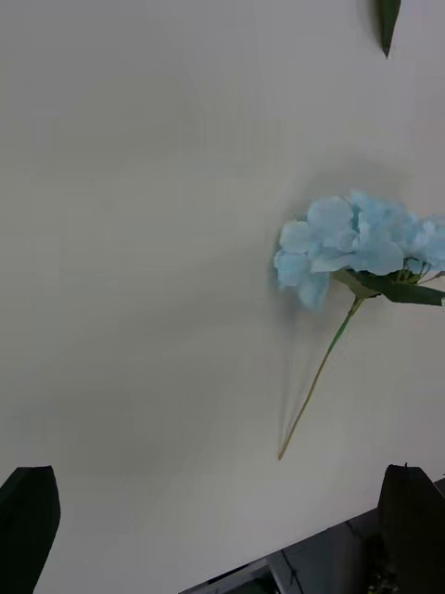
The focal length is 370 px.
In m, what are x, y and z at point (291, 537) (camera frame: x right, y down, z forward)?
(0.085, 0.290, 0.433)

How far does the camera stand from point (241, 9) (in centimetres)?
27.6

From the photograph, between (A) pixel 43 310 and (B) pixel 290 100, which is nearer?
(A) pixel 43 310

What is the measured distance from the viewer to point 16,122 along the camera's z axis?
21.8 cm

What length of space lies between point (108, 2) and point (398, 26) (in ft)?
0.96

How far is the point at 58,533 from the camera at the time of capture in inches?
11.13

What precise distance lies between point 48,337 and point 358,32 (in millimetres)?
381

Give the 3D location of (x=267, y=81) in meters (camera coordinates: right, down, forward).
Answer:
(0.039, -0.179, 0.299)

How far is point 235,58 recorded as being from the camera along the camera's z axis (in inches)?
11.05

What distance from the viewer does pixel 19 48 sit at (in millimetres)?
212

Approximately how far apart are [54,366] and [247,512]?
267 millimetres

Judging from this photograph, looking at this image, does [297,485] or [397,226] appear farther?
[297,485]

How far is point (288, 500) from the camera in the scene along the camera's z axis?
417 mm

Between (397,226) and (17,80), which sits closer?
(17,80)

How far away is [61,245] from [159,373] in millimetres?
126

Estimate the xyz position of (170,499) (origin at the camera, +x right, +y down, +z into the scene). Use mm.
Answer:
(-46, 186, 331)

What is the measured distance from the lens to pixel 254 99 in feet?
0.97

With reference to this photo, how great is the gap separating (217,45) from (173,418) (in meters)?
0.30

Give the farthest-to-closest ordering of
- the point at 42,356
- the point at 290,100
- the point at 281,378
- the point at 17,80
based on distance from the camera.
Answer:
1. the point at 281,378
2. the point at 290,100
3. the point at 42,356
4. the point at 17,80

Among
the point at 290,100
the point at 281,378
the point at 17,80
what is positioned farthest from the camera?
the point at 281,378

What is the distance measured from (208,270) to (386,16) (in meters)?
0.30

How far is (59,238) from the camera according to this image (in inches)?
9.56

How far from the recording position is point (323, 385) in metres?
0.41
